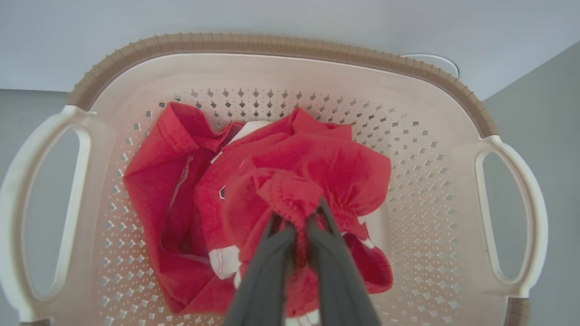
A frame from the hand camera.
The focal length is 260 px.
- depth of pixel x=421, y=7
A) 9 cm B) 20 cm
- B
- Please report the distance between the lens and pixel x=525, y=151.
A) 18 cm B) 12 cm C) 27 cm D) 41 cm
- D
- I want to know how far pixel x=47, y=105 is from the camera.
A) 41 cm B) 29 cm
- B
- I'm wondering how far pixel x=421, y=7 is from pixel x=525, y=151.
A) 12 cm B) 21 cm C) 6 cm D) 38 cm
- D
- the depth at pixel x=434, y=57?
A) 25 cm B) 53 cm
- A
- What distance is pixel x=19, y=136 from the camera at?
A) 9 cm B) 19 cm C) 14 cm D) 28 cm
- D
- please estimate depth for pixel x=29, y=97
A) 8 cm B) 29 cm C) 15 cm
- B
